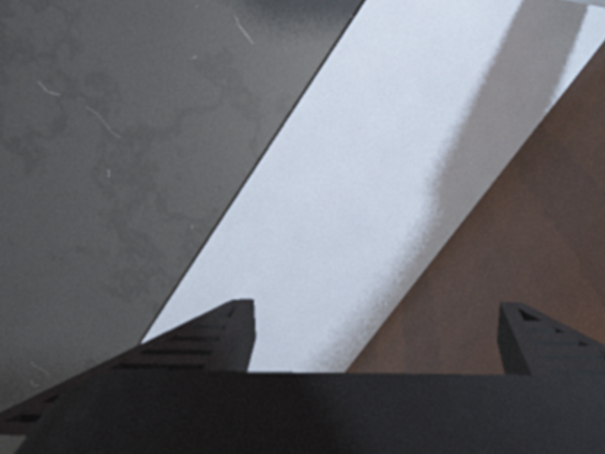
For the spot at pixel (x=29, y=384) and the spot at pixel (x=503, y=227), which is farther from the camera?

The spot at pixel (x=503, y=227).

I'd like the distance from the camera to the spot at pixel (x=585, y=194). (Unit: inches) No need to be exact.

33 in.

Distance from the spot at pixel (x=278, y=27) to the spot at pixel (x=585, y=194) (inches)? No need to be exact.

22 in.

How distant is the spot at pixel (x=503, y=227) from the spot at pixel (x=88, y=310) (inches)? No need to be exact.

27 in.

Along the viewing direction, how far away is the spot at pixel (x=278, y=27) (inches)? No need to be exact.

16 in.

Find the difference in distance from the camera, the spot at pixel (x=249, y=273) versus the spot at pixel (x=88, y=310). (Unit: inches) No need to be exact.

32 in.

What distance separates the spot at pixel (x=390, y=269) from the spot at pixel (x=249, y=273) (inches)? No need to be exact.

10 in.

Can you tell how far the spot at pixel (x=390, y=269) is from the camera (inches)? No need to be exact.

49 in.

